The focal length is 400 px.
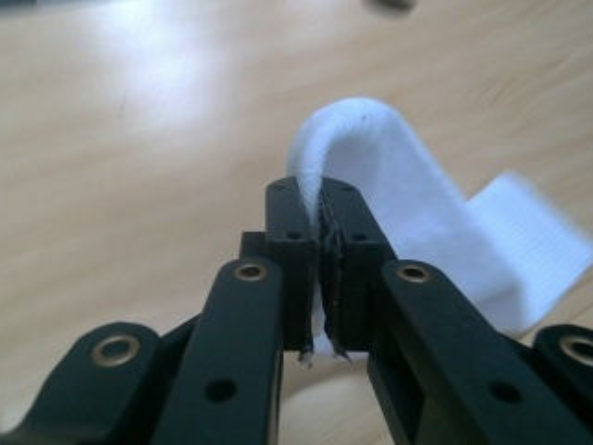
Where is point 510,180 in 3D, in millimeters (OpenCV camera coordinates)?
(155, -30, 296)

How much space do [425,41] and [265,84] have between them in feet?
0.574

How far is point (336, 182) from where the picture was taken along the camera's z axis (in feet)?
0.375

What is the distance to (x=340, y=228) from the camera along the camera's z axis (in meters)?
0.088

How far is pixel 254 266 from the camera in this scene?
79 millimetres

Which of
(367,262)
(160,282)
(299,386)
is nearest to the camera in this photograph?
(367,262)

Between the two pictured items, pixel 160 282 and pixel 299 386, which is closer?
pixel 299 386

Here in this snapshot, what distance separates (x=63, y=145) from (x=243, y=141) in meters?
0.119

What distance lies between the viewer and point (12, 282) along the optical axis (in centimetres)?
20.3

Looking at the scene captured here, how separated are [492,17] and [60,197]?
45.1 cm

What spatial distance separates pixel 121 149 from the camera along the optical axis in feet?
0.864

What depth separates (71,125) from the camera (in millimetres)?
269

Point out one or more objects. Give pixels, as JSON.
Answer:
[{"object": "sock", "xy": [408, 195]}]

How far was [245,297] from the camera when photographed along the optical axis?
2.76 inches

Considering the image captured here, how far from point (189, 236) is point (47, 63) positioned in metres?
0.196

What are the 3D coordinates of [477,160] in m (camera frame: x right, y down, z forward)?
(0.134, -0.046, 0.303)

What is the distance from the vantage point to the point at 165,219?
237 millimetres

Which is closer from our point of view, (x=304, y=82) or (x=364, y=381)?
(x=364, y=381)
